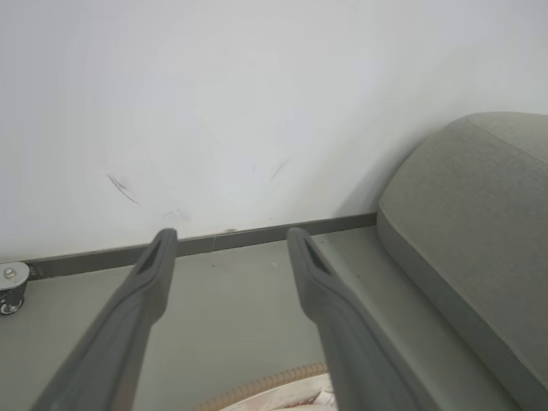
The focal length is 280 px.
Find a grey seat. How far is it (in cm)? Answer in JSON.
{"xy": [490, 216], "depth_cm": 39.6}
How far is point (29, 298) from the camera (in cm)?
44.3
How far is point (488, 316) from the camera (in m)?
0.408
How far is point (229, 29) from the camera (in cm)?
32.1
